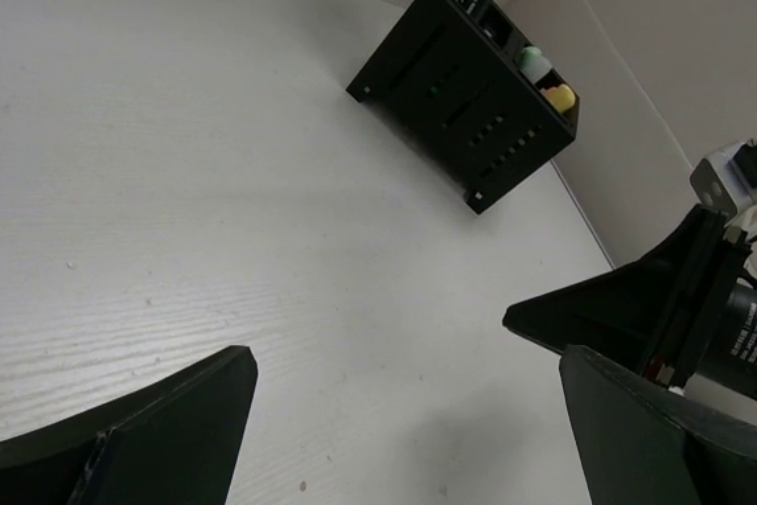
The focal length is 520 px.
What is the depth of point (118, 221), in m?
0.298
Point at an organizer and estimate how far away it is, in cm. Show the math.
Position in the image: (444, 77)
Endpoints: (397, 24), (545, 162)
Size in the image = sqrt((545 - 397)^2 + (162 - 24)^2) = 202 px
True size ≈ 18.4 cm
Depth = focal length * true size / size in the image = 520 * 18.4 / 202 = 47.4 cm
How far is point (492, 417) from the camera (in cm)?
42.6
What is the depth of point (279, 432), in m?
0.303
